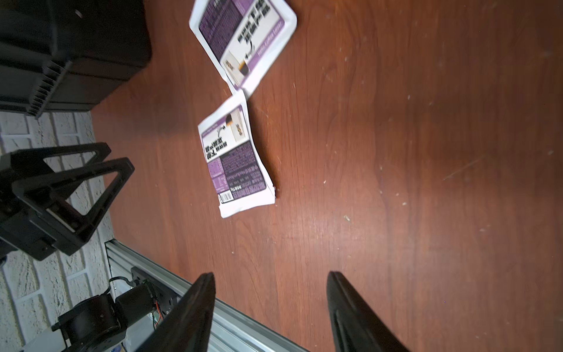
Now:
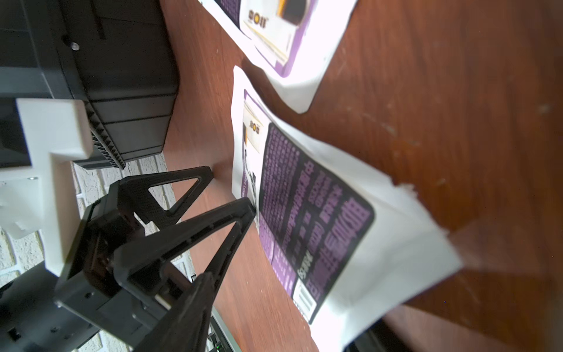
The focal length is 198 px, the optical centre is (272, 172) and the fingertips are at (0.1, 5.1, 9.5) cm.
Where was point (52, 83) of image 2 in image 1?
[61, 37]
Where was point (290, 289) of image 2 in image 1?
[220, 191]
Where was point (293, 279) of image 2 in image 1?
[225, 189]
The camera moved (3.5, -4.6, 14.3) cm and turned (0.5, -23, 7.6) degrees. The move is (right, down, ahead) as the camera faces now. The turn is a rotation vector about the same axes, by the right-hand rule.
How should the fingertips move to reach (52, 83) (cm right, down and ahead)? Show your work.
Same point in image 1: (61, 37)
Lens distortion: small
Corrected for the turn = (61, 37) rotated by (-0.5, 23, -7.6) degrees = (175, 91)
Disparity in x = 175 - 52 = 123 px
Pixels from centre = 175 - 272 = -97 px
Depth = (focal length · move right - pixels from centre · move ahead) / disparity = (198 · 3.5 - (-97) · 14.3) / 123 = (693 - (-1387.1)) / 123 = 2080.1 / 123 = 16.9 cm
Right of the camera ≈ -18.9 cm
Down from the camera ≈ -7.2 cm
From the fingertips = (right, down, depth) - fingertips = (-18.9, -7.2, 16.9) - (0.1, 5.1, 9.5) = (-19.0, -12.3, 7.4) cm
Between the fingers? no
